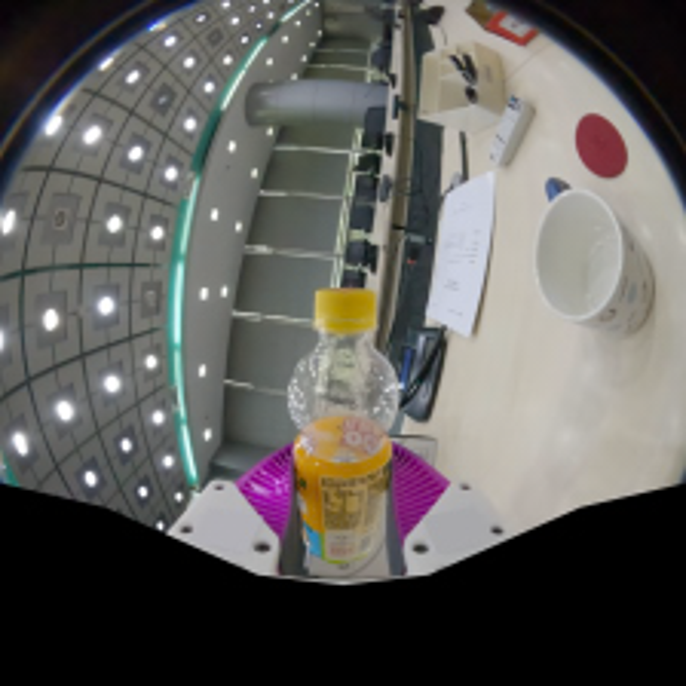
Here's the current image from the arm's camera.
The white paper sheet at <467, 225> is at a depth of 42.8 cm.
